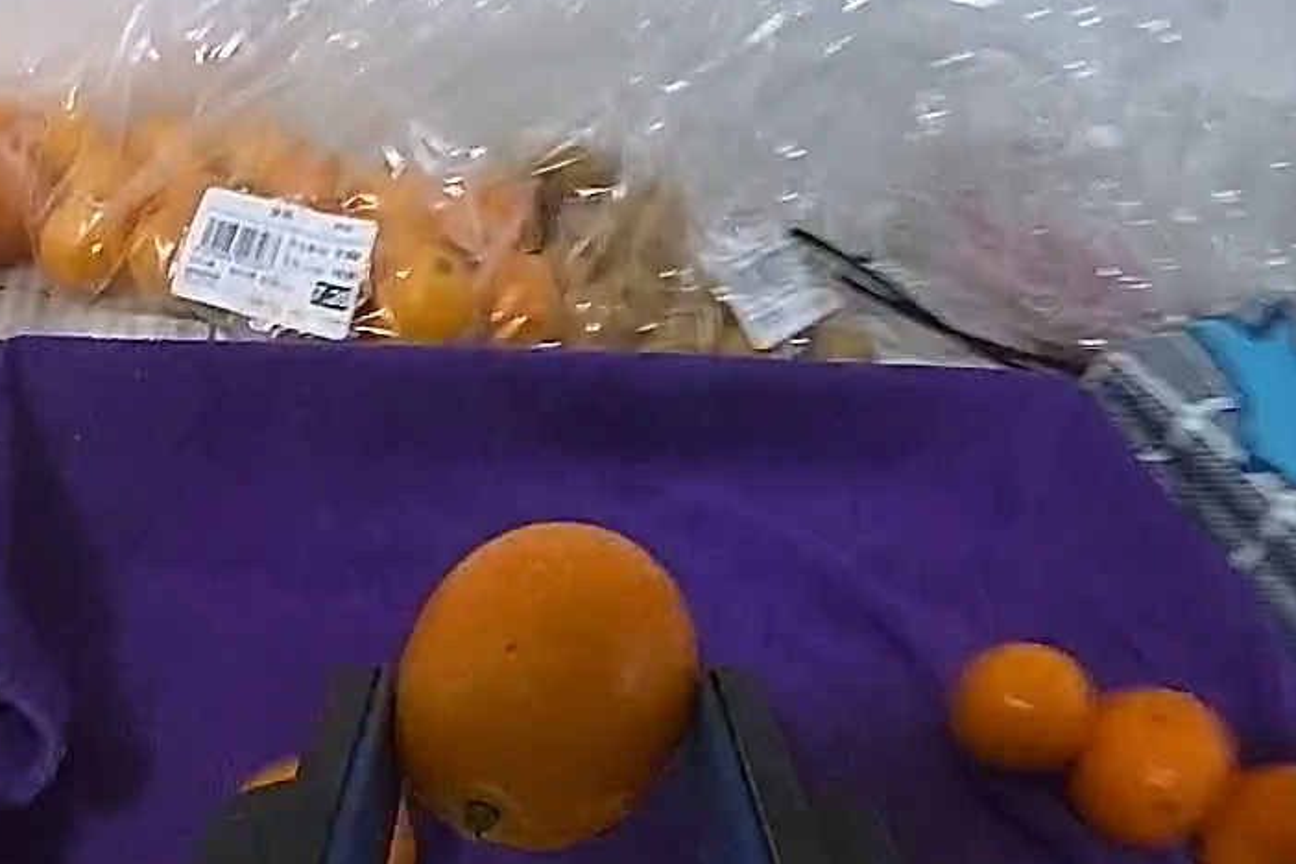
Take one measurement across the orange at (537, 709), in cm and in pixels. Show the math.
Real span ≈ 3.5 cm
Opposite edges: (500, 846), (588, 526)
Span in the image = √((588 - 500)² + (846 - 526)²) = 332 px
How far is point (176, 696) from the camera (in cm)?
22.5
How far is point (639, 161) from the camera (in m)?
0.378
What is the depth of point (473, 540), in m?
0.280
